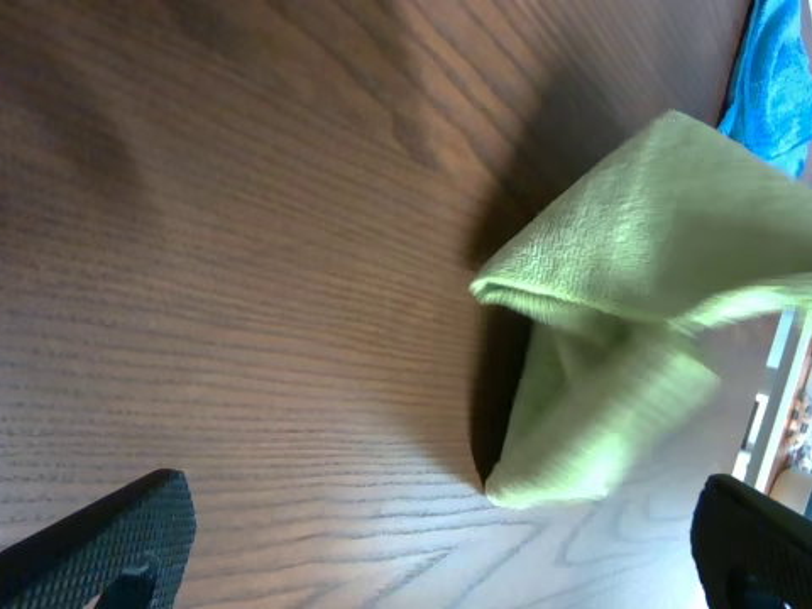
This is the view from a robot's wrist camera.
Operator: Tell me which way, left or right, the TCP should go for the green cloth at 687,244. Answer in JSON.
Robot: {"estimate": "right"}
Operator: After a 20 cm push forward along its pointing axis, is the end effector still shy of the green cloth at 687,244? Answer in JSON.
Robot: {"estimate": false}
